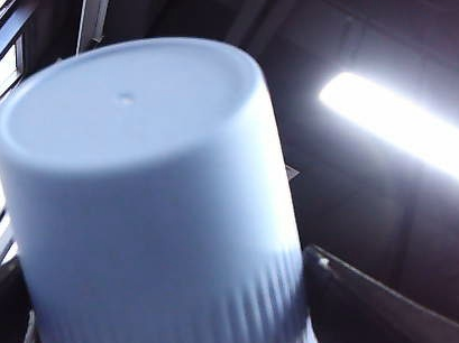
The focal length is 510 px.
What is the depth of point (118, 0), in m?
3.166
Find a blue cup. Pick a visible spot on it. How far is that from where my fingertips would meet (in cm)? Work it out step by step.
Where the fingertips would meet: pixel (168, 265), depth ≈ 13.3 cm
Blue cup: pixel (150, 230), depth ≈ 8.9 cm
Forward = object depth - fingertip depth = 8.9 - 13.3 = -4.4 cm
Right of the fingertips ≈ -0.3 cm
Down from the fingertips ≈ -1.5 cm
Total distance = √(forward² + right² + down²) = √((-4.4)² + (-0.3)² + (-1.5)²) = 4.7 cm
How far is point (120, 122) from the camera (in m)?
0.096
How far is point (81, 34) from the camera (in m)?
3.306
